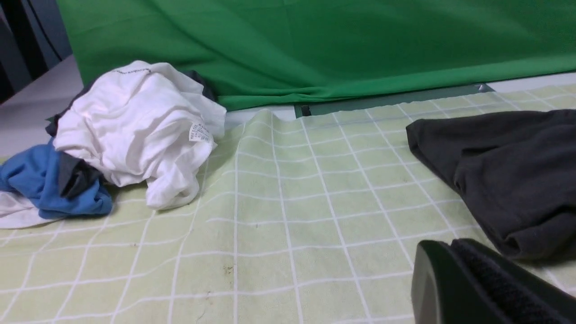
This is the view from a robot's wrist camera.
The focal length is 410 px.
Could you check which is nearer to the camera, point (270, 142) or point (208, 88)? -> point (270, 142)
